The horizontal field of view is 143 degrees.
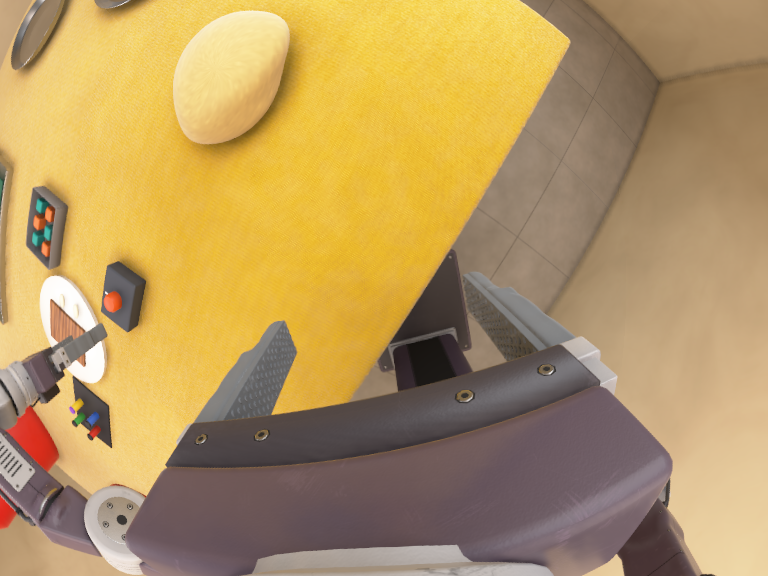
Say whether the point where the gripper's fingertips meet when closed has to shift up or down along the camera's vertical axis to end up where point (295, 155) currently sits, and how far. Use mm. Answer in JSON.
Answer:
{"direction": "up", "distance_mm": 246}

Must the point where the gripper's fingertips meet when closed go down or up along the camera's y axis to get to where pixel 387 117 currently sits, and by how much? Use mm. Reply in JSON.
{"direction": "up", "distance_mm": 309}

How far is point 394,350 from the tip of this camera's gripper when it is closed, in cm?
101.7

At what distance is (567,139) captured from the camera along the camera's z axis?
119.7 centimetres

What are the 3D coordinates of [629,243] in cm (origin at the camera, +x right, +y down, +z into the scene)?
(112.7, -20.4, 109.2)

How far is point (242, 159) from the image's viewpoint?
0.481 metres

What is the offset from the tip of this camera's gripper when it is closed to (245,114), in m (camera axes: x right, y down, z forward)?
(-0.215, -0.292, 0.216)

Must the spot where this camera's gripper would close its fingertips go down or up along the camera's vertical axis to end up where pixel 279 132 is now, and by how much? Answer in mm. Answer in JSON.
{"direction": "up", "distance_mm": 289}

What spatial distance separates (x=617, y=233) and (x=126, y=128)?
185.3cm

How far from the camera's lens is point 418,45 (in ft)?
1.416

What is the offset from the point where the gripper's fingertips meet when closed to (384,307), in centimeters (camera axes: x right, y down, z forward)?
(0.6, 2.0, 39.2)

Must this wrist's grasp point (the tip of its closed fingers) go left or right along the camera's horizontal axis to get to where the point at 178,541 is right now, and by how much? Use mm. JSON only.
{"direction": "left", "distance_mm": 35}

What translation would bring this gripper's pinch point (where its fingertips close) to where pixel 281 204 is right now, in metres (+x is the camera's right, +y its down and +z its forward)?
(-0.176, -0.164, 0.326)

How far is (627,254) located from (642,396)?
2.157ft

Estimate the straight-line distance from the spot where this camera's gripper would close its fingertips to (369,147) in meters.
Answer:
0.398

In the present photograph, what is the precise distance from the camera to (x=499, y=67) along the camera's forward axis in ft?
1.462

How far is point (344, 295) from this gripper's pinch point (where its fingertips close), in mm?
388

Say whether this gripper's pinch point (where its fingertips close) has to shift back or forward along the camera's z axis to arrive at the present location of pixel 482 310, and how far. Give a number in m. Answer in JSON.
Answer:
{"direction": "back", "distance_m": 0.035}

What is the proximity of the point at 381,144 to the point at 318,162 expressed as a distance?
4.42 inches

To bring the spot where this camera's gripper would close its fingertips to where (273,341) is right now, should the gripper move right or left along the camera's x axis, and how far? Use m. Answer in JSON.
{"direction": "left", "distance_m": 0.055}
